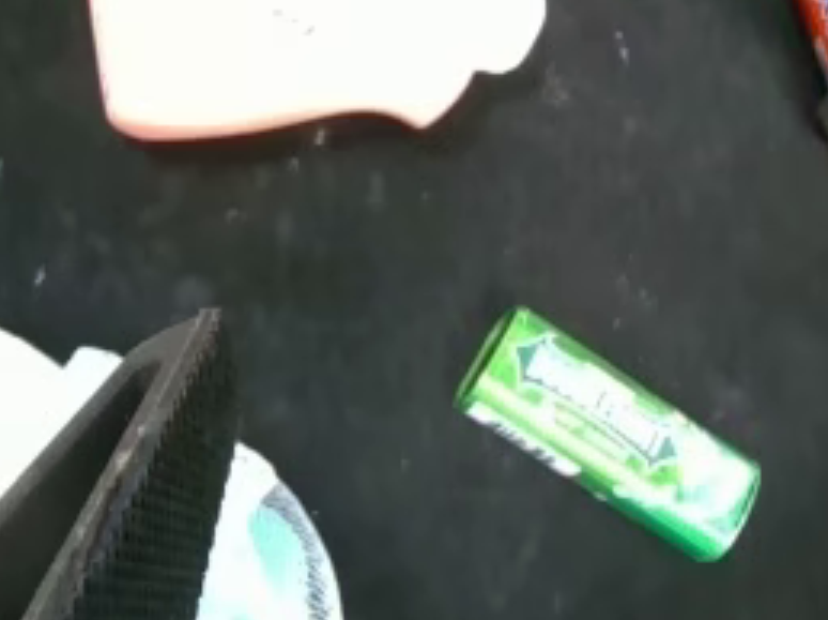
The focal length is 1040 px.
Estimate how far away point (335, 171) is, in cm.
26.8
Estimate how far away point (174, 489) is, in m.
0.098
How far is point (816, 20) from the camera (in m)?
0.335
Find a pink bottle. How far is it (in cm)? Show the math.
Location: (274, 20)
Edge pixels: (94, 22), (540, 22)
Size in the image = 540 - 94 = 446 px
Physical size ≈ 11.3 cm
Distance = focal length * physical size / size in the image = 1040 * 11.3 / 446 = 26.3 cm
